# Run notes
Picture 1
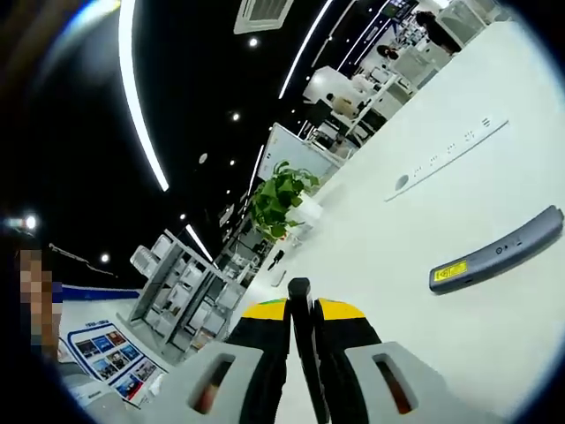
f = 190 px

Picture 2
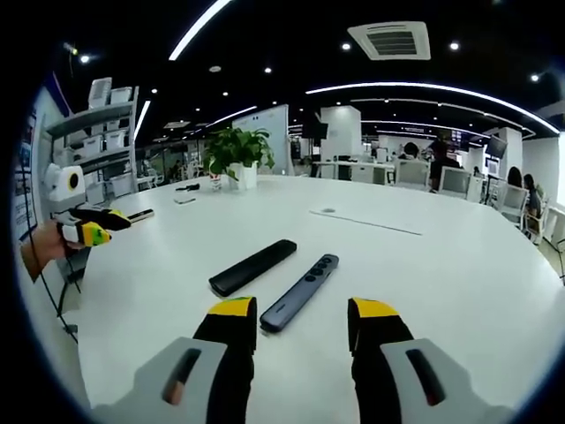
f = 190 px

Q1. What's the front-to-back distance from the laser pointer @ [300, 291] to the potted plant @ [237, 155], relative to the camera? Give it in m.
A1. 0.52

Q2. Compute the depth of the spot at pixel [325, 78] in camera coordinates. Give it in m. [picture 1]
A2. 4.51

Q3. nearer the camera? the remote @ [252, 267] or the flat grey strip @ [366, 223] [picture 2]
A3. remote

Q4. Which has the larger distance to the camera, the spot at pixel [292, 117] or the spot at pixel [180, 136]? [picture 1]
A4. spot at pixel [292, 117]

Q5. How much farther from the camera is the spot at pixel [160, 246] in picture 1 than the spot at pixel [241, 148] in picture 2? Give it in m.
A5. 1.30

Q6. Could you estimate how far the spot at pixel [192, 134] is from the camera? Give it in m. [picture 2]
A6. 5.18

